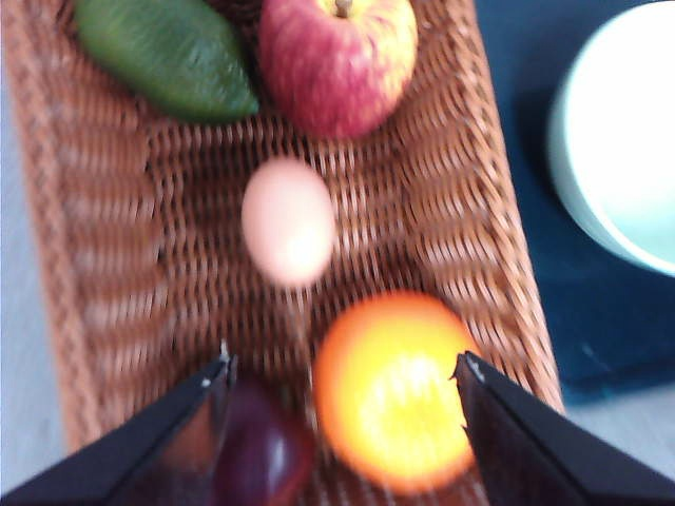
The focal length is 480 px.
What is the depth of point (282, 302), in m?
0.25
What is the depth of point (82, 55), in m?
0.22
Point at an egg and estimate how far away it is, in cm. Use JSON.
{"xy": [287, 208], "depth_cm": 21.5}
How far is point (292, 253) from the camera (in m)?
0.21
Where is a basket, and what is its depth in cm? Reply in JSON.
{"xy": [151, 279], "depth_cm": 23.0}
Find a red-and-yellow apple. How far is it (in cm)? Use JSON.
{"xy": [335, 57], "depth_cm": 19.1}
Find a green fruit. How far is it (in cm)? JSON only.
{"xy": [172, 50], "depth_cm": 19.9}
